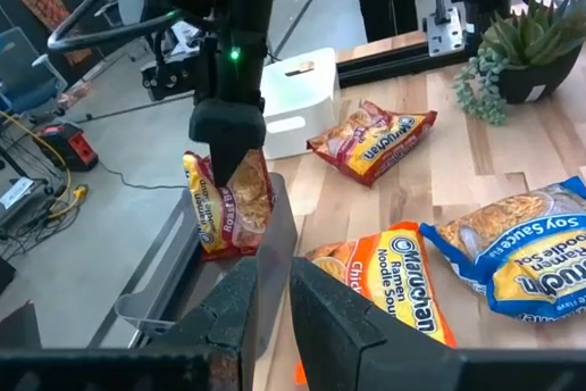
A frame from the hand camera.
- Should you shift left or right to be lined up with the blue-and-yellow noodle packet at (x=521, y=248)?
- right
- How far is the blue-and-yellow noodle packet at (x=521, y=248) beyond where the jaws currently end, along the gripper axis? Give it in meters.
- 0.172 m
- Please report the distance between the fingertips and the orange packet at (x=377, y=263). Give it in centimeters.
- 25.4 cm
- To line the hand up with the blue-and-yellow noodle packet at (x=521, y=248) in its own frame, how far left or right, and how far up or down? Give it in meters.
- 0.218 m right / 0.076 m down
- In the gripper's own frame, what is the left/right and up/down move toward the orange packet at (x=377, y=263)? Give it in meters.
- 0.114 m right / 0.105 m down
